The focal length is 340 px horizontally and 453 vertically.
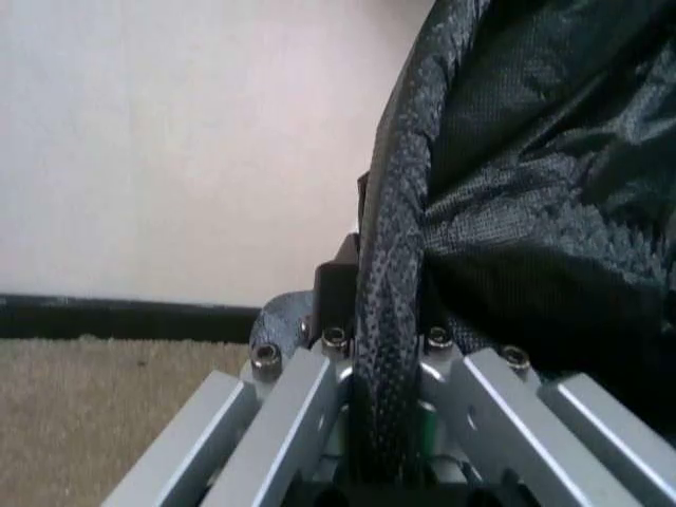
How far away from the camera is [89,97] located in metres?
0.319

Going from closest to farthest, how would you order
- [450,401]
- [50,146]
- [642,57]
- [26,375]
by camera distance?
[450,401] → [642,57] → [50,146] → [26,375]

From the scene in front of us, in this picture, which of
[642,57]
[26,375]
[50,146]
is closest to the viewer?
[642,57]

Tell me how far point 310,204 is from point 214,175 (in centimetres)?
11.2

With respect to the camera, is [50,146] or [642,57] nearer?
[642,57]

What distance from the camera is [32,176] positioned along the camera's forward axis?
0.344 metres

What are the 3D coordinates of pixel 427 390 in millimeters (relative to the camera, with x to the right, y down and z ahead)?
(24, 27, 91)

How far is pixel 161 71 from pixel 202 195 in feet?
0.344

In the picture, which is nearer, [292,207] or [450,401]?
[450,401]

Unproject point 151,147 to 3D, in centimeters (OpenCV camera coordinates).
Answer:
(-19.0, -8.4, 35.1)

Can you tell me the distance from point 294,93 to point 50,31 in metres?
0.211

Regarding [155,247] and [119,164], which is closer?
[119,164]

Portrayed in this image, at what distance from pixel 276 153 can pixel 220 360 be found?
0.239 m

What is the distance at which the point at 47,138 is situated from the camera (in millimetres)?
330

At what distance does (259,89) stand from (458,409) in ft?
1.053

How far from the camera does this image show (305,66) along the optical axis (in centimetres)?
34.1

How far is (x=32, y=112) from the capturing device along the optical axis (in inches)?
12.48

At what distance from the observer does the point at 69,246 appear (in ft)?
1.269

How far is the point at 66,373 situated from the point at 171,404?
0.129 metres

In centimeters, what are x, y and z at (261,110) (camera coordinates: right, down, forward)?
(-7.7, -11.3, 35.4)

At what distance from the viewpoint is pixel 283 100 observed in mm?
353

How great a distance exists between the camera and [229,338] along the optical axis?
1.622 feet

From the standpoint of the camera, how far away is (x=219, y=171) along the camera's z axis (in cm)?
37.7
